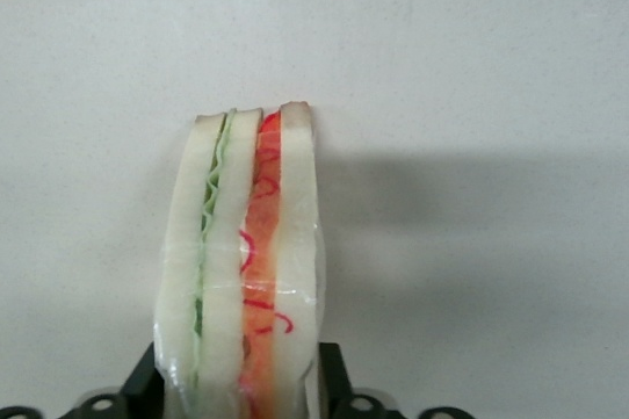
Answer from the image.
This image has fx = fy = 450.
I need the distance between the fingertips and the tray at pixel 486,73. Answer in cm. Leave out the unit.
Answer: 14.1
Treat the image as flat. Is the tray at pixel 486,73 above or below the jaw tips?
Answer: above
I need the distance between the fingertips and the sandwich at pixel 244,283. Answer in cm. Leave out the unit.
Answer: 5.0
